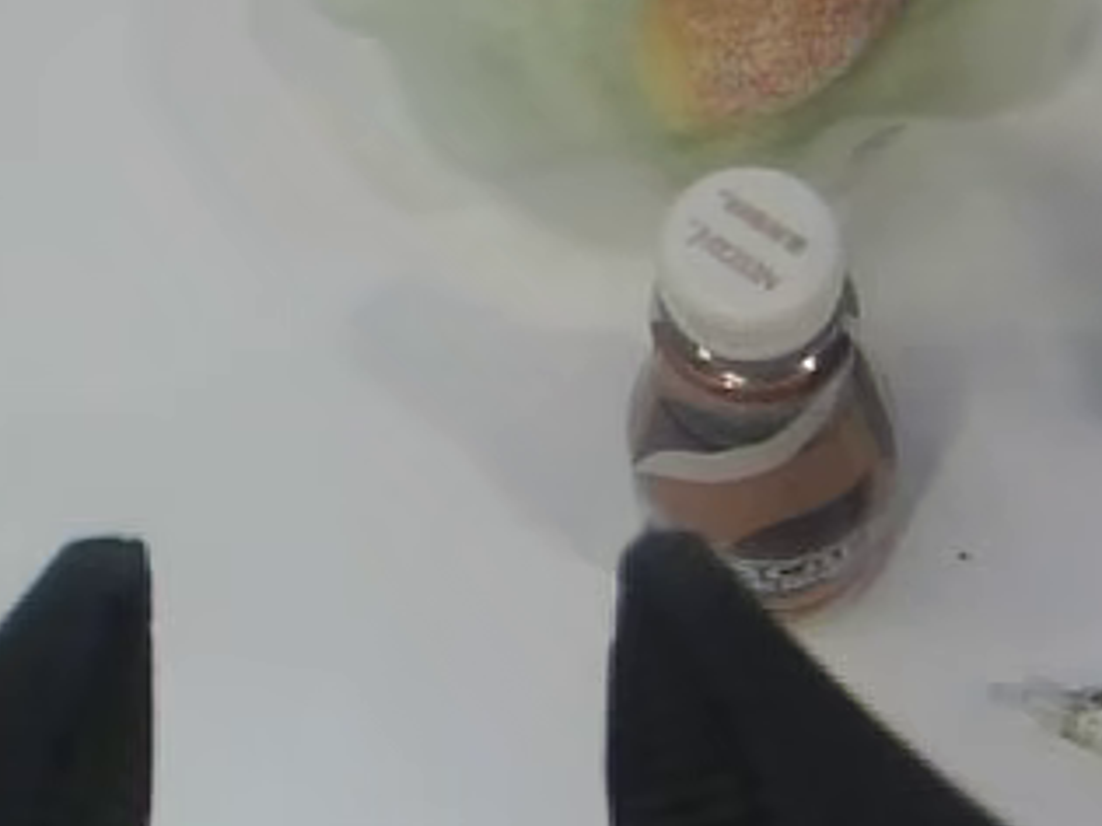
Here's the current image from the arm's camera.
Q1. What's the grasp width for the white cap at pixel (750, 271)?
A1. 0.031m.

